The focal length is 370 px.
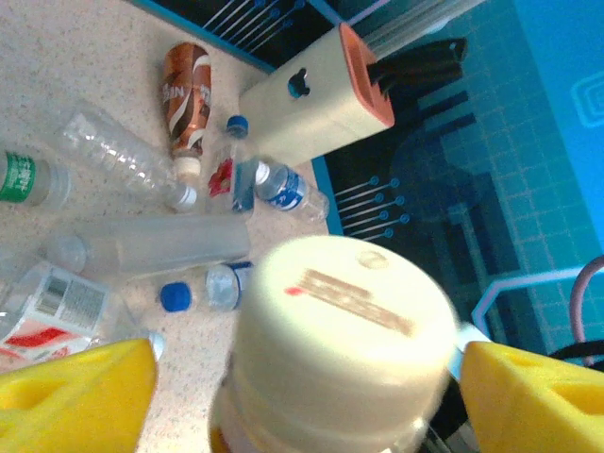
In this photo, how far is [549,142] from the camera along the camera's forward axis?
0.575 meters

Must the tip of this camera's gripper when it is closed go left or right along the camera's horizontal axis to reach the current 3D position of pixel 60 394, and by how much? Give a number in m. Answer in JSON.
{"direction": "left", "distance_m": 0.044}

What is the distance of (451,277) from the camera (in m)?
0.661

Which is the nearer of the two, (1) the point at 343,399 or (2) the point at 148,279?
(1) the point at 343,399

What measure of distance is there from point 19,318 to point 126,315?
87 mm

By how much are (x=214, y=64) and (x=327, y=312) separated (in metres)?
0.588

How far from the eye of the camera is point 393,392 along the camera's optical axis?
0.229 ft

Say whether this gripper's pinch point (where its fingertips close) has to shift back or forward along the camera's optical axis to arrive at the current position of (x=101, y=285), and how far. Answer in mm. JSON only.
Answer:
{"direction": "forward", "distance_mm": 200}

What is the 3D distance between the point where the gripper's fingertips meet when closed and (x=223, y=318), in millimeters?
379

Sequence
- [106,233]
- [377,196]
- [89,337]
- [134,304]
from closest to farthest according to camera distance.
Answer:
[89,337], [106,233], [134,304], [377,196]

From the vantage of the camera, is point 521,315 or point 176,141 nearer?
point 176,141

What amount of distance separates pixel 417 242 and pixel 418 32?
1.279 feet

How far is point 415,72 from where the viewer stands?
0.505 meters

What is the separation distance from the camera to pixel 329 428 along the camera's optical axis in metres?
0.075

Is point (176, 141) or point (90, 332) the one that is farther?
point (176, 141)

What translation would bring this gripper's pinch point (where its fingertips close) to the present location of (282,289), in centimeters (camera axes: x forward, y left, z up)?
(-1.4, 0.5, 2.1)

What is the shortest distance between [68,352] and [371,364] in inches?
10.79

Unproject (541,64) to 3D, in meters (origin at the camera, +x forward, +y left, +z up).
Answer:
(0.580, -0.382, 0.258)

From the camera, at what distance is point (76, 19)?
1.319 feet

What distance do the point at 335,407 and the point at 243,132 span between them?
0.493 metres

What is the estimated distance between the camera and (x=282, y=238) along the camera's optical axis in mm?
594

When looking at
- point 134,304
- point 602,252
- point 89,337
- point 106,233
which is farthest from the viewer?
point 602,252

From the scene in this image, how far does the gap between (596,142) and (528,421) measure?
0.638 meters

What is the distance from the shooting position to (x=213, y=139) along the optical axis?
1.728 ft

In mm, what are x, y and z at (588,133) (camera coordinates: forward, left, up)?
(547, -431, 139)

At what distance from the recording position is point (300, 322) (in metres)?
0.073

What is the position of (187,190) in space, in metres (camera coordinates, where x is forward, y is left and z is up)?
(0.420, 0.131, 0.041)
